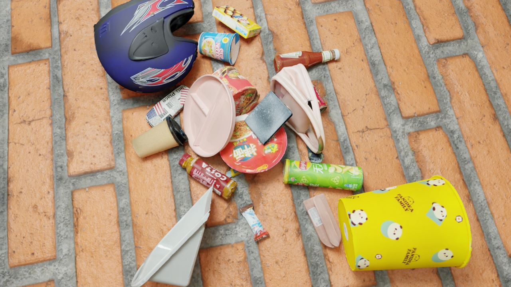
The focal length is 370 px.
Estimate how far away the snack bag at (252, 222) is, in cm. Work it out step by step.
Edge pixels: (245, 205), (262, 238)
Actual size: about 10.3 cm
Apparent size = sqrt((262 - 245)^2 + (238 - 205)^2) = 37 px
Distance = focal length * actual size / apparent size = 370 * 10.3 / 37 = 103.0 cm
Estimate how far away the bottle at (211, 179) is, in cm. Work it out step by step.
Edge pixels: (180, 157), (233, 192)
Actual size: about 17.8 cm
Apparent size = sqrt((233 - 180)^2 + (192 - 157)^2) = 64 px
Distance = focal length * actual size / apparent size = 370 * 17.8 / 64 = 102.9 cm
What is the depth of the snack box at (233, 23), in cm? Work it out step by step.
Edge pixels: (215, 7), (257, 35)
Actual size: about 16.0 cm
Apparent size = sqrt((257 - 215)^2 + (35 - 7)^2) = 50 px
Distance = focal length * actual size / apparent size = 370 * 16.0 / 50 = 118.4 cm
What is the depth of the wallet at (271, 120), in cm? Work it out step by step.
Edge pixels: (282, 102), (253, 133)
Actual size: about 11.5 cm
Apparent size = sqrt((282 - 253)^2 + (133 - 102)^2) = 42 px
Distance = focal length * actual size / apparent size = 370 * 11.5 / 42 = 101.3 cm
